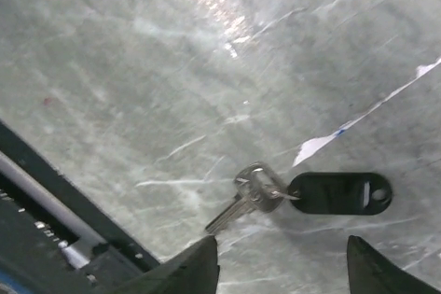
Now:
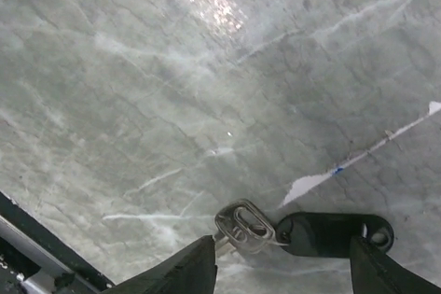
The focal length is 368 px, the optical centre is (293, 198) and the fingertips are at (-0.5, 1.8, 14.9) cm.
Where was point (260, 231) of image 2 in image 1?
[274, 192]
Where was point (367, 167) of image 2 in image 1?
[366, 128]
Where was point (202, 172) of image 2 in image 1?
[223, 138]
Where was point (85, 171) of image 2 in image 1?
[122, 141]
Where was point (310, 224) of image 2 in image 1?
[318, 184]
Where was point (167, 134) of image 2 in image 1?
[193, 105]
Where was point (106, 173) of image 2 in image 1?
[140, 142]
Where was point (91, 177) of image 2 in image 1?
[127, 147]
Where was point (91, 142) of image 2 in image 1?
[128, 114]
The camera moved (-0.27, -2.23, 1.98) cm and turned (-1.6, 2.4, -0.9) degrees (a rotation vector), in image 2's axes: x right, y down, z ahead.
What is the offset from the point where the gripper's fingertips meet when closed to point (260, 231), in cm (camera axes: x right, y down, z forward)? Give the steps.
Same point in image 1: (274, 192)
Lens distortion: small
With the camera's turn undone = (274, 192) rotated by (1.6, -2.4, 0.9) degrees = (259, 181)
Parallax in y = 181 - 231 = -50 px
Pixels from centre = 181 - 198 = -17 px
Depth = (focal length * move down - pixels from centre * move ahead) / parallax = (368 * (-2.23) - (-17) * 1.98) / (-50) = (-820.64 - (-33.66)) / (-50) = -786.98 / (-50) = 15.7 cm
Right of the camera = (x - centre x) * depth / focal length = (260 - 293) * 15.7 / 368 = -1.4 cm
Down from the camera = (y - centre y) * depth / focal length = (231 - 198) * 15.7 / 368 = 1.4 cm
Offset = (right, down, depth) - fingertips = (-1.4, 1.4, 15.7) - (-0.5, 1.8, 14.9) = (-0.9, -0.4, 0.8) cm
Between the fingers? maybe
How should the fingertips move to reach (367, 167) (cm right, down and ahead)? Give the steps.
Same point in image 1: (366, 128)
Lens distortion: small
With the camera's turn undone = (366, 128) rotated by (1.6, -2.4, 0.9) degrees = (352, 119)
Parallax in y = 119 - 167 = -48 px
Pixels from centre = 119 - 198 = -79 px
Depth = (focal length * move down - pixels from centre * move ahead) / parallax = (368 * (-2.23) - (-79) * 1.98) / (-48) = (-820.64 - (-156.42)) / (-48) = -664.22 / (-48) = 13.8 cm
Right of the camera = (x - centre x) * depth / focal length = (367 - 293) * 13.8 / 368 = 2.8 cm
Down from the camera = (y - centre y) * depth / focal length = (167 - 198) * 13.8 / 368 = -1.2 cm
Offset = (right, down, depth) - fingertips = (2.8, -1.2, 13.8) - (-0.5, 1.8, 14.9) = (3.3, -3.0, -1.1) cm
Between the fingers? no
